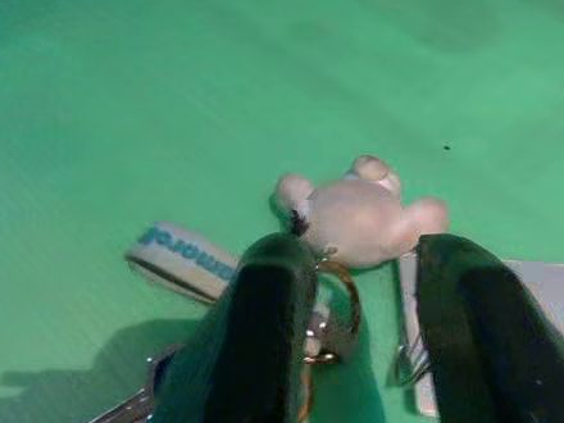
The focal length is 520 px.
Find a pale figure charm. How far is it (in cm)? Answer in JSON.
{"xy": [358, 213], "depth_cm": 14.5}
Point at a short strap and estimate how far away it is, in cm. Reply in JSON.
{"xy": [180, 257], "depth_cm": 15.0}
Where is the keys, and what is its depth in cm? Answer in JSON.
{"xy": [140, 412], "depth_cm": 12.7}
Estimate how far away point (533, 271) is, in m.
0.161
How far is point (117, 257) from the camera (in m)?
0.156
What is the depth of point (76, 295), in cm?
14.8
